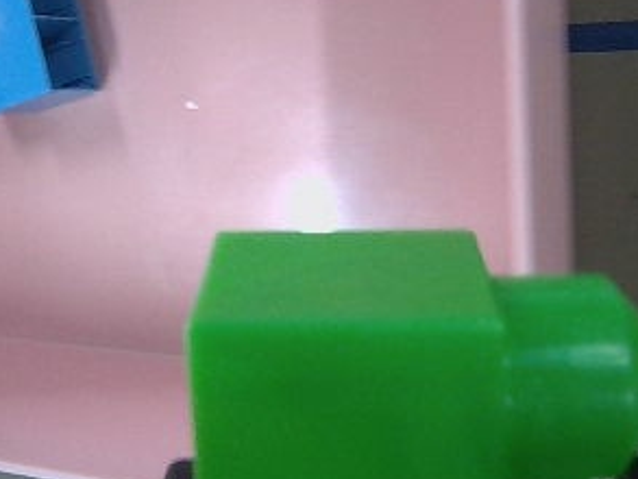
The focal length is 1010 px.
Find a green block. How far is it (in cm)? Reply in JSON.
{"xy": [408, 414], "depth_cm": 12.6}
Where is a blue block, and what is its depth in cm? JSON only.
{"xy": [5, 7], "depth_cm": 40.8}
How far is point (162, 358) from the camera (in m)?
0.429
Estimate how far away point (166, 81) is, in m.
0.420
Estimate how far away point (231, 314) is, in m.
0.126
